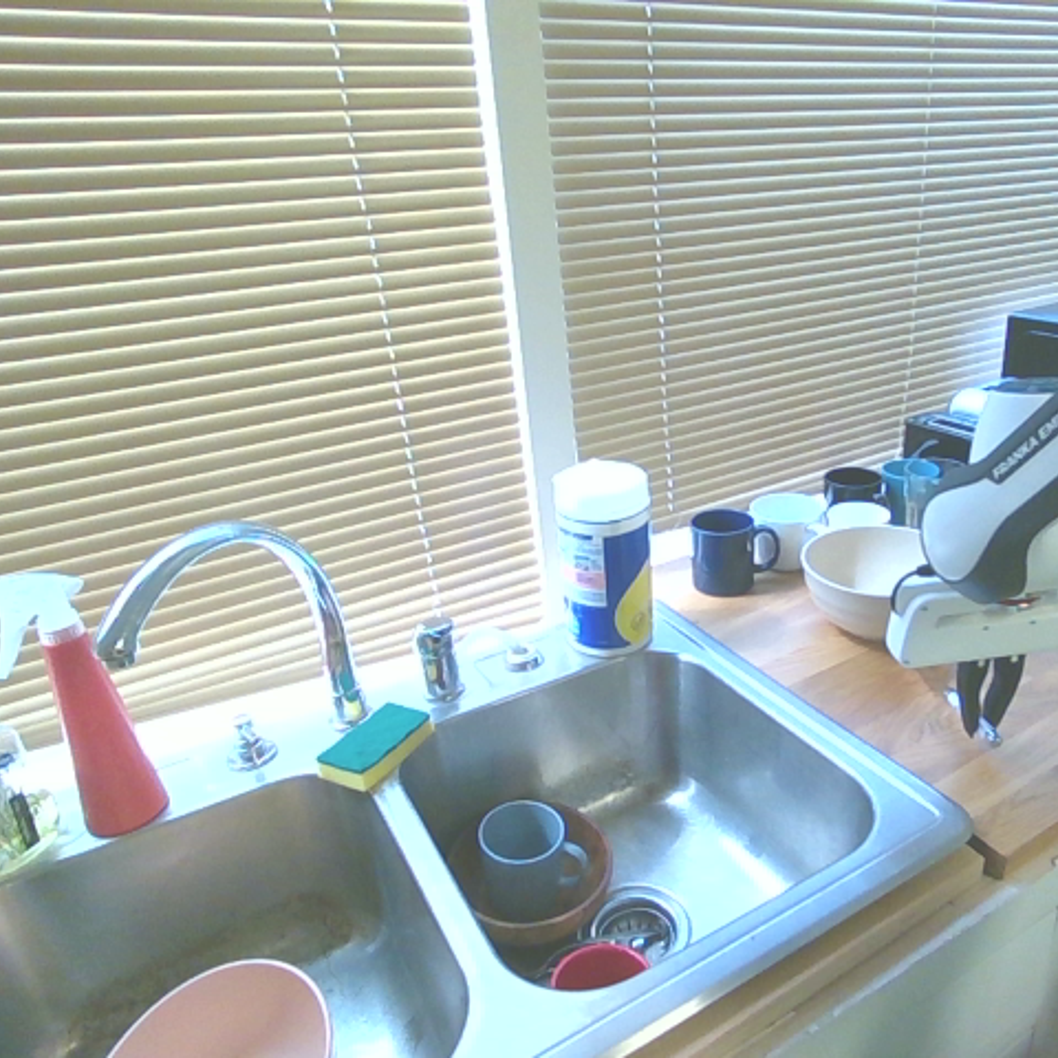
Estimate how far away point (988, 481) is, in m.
0.568
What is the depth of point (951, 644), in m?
0.761
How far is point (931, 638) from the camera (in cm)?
75.5
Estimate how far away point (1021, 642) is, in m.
0.770
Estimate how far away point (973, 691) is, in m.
0.796
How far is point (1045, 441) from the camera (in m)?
0.520
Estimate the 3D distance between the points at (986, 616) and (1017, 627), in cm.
3.2
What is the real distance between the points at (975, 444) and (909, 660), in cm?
19.7
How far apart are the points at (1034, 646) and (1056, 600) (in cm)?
4.7
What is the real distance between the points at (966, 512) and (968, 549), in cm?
2.5
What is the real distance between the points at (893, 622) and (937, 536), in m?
0.169
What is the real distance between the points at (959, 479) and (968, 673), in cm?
26.6
